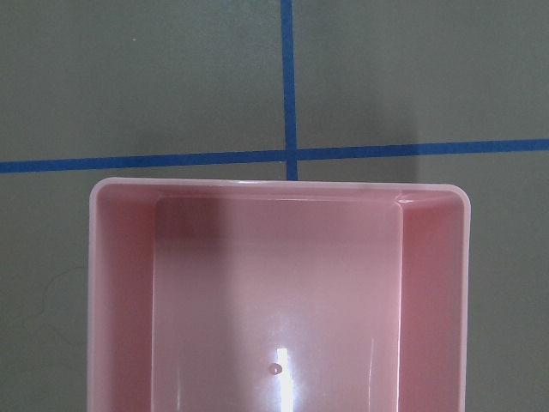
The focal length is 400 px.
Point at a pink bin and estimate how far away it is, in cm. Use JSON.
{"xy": [244, 296], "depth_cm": 35.2}
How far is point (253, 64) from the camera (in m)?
0.35
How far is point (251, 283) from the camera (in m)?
0.35
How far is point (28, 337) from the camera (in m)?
0.36
